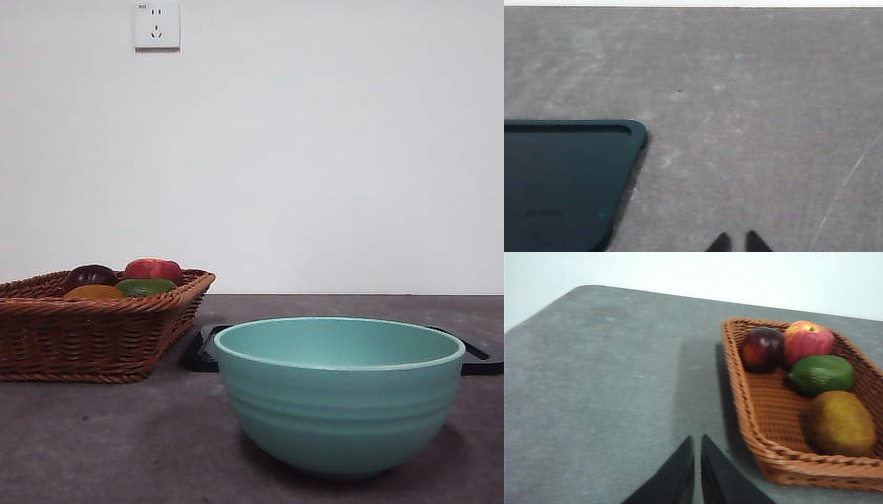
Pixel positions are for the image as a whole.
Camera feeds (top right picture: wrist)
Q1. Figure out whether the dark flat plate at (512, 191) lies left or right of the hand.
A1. left

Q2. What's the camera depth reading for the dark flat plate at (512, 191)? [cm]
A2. 32.0 centimetres

